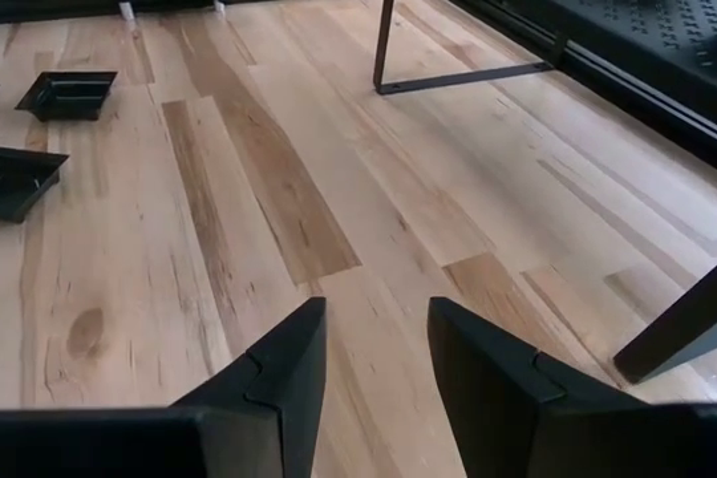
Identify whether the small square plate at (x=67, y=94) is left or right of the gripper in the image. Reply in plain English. In the photo, the small square plate at (x=67, y=94) is found to the left of the gripper.
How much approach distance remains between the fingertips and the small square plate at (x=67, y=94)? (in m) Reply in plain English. The forward distance from the fingertips along the tool axis to the small square plate at (x=67, y=94) is 0.286 metres.
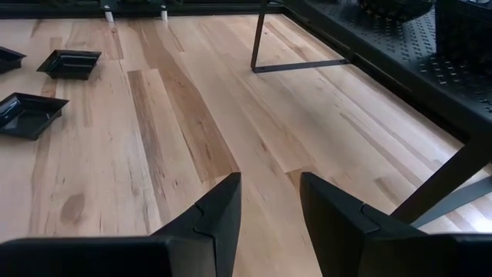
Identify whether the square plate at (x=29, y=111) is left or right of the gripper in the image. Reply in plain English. In the photo, the square plate at (x=29, y=111) is found to the left of the gripper.
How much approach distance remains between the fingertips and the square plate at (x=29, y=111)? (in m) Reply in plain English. The forward distance from the fingertips along the tool axis to the square plate at (x=29, y=111) is 0.175 metres.
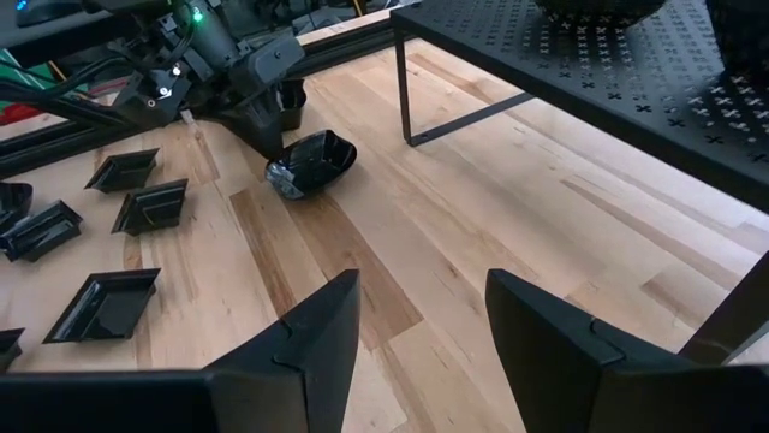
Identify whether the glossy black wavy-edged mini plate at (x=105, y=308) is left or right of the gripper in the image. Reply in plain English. In the photo, the glossy black wavy-edged mini plate at (x=105, y=308) is found to the left of the gripper.
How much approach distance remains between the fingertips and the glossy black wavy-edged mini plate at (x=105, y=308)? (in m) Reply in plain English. The forward distance from the fingertips along the tool axis to the glossy black wavy-edged mini plate at (x=105, y=308) is 0.163 metres.
